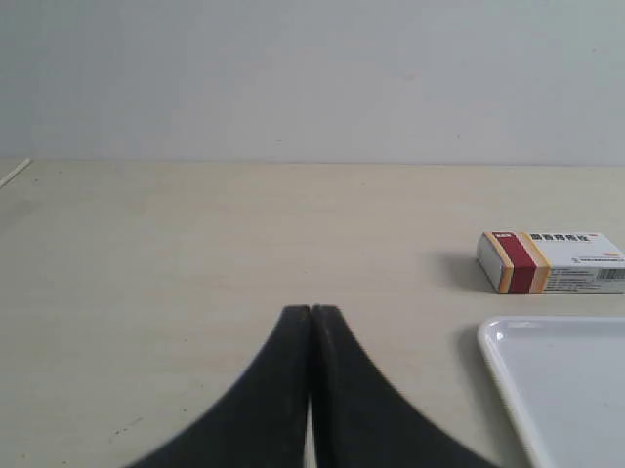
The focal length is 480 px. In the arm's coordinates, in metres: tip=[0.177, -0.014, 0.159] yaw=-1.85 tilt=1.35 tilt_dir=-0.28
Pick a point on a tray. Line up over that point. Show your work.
Tray: at (498, 346)
Spot straight below the gripper: below the image
Error right in the image ~ 0.148 m
Error up in the image ~ 0.178 m
Image right, in the arm's axes = (cos(yaw), sin(yaw)) = (cos(-1.85), sin(-1.85)) = (-0.276, -0.961)
Image up, in the arm's axes = (-sin(yaw), cos(yaw)) = (0.961, -0.276)
Move = error right * image right + error up * image up = 0.148 * (-0.276, -0.961) + 0.178 * (0.961, -0.276) = (0.130, -0.191) m
Target = tip + move = (0.177, -0.014) + (0.130, -0.191) = (0.307, -0.205) m
Length of the move = sqrt(0.130**2 + (-0.191)**2) = 0.231 m
Lined up before the move (within 0.02 m)? 0.231 >= 0.02, so no
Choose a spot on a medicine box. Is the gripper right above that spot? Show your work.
Medicine box: at (552, 262)
Spot straight below the gripper: below the image
Error right in the image ~ 0.215 m
Error up in the image ~ 0.253 m
Image right, in the arm's axes = (cos(yaw), sin(yaw)) = (cos(-1.85), sin(-1.85)) = (-0.276, -0.961)
Image up, in the arm's axes = (-sin(yaw), cos(yaw)) = (0.961, -0.276)
Move = error right * image right + error up * image up = 0.215 * (-0.276, -0.961) + 0.253 * (0.961, -0.276) = (0.184, -0.276) m
Target = tip + move = (0.177, -0.014) + (0.184, -0.276) = (0.361, -0.290) m
Length of the move = sqrt(0.184**2 + (-0.276)**2) = 0.332 m
Lined up (within 0.02 m)? 0.332 >= 0.02, so no
